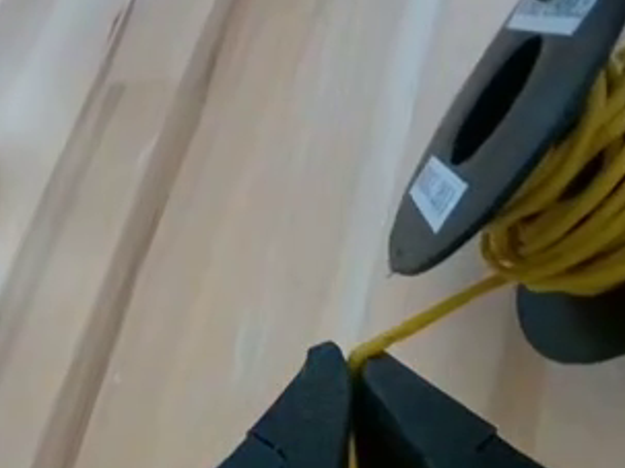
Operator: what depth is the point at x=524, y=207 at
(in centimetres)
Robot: The point at x=524, y=207 sits about 13 centimetres away.
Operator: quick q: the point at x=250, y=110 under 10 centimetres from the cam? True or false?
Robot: False
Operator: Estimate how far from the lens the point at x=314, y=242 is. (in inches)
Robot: Around 7 inches.
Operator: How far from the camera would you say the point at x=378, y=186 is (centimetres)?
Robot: 19 centimetres or so.
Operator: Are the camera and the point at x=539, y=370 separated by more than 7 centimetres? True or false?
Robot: True
